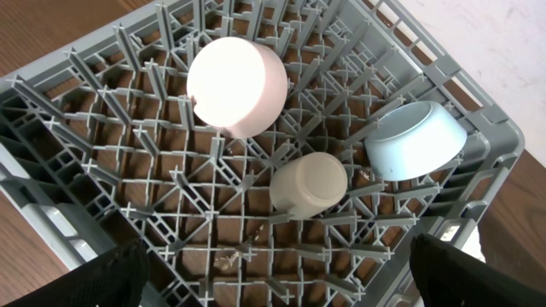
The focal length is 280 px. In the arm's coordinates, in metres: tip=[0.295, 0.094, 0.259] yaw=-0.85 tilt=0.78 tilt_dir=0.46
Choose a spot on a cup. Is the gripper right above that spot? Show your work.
Cup: pixel (237, 79)
Spot straight below the gripper: (219, 239)
Gap right in the image ≈ 0.000 m
Gap up in the image ≈ 0.161 m
Image right, in the arm's axes = (cos(yaw), sin(yaw)) = (cos(-0.85), sin(-0.85)) = (0.660, -0.751)
Image up, in the arm's axes = (-sin(yaw), cos(yaw)) = (0.751, 0.660)
Move = gap right × image right + gap up × image up = 0.000 × (0.660, -0.751) + 0.161 × (0.751, 0.660) = (0.121, 0.106) m
New position = tip + move = (0.295, 0.094) + (0.121, 0.106) = (0.416, 0.200) m
Distance to move = √(0.121² + 0.106²) = 0.161 m
Lined up (within 0.02 m)? 0.161 ≥ 0.02, so no
